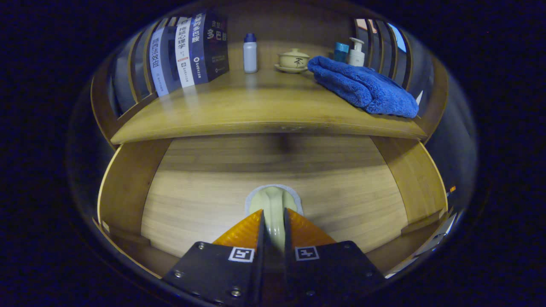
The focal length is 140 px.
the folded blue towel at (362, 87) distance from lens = 0.118m
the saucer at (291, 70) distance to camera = 0.257m
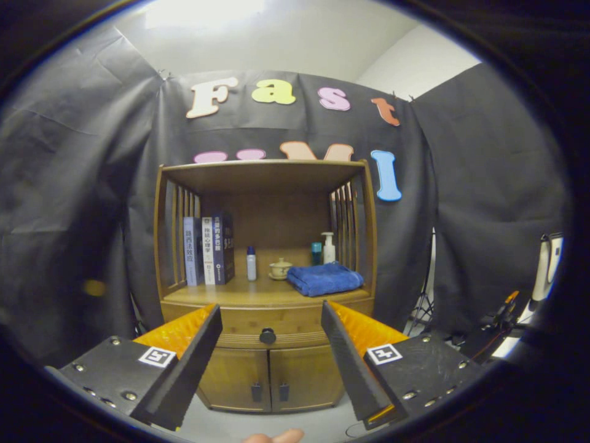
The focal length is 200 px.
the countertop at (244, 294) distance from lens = 0.500m
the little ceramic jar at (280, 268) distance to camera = 0.663m
